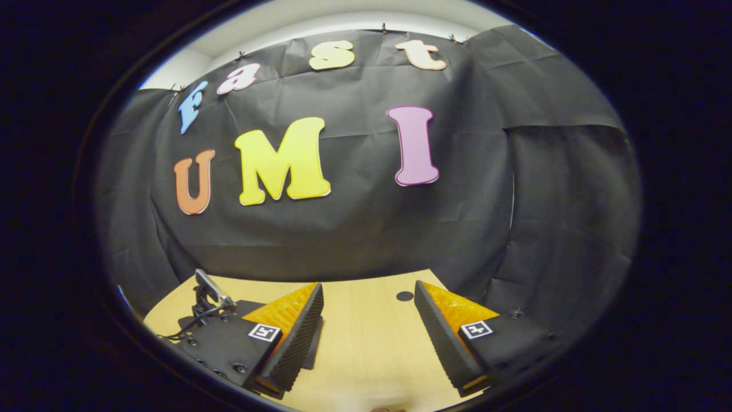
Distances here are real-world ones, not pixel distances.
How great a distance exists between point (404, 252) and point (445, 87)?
0.752 metres

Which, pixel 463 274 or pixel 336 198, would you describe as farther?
pixel 463 274

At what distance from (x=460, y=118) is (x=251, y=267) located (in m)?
1.042

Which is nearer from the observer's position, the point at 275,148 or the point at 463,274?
the point at 275,148

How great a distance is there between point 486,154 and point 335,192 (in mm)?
596

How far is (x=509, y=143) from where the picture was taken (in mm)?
548

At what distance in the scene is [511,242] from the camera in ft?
2.028

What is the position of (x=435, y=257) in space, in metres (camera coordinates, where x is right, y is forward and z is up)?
(0.267, 0.664, -0.205)

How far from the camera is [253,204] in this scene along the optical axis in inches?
21.24

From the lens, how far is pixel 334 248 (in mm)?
598

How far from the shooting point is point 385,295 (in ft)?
1.672

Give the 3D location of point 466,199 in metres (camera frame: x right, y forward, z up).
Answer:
(0.376, 0.618, 0.050)

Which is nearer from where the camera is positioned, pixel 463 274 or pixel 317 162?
pixel 317 162

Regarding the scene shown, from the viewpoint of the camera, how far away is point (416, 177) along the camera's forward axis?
1.853 ft

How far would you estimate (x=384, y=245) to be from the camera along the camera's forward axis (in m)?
0.623

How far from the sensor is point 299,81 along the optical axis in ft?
1.584

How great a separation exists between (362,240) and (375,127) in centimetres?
42.1
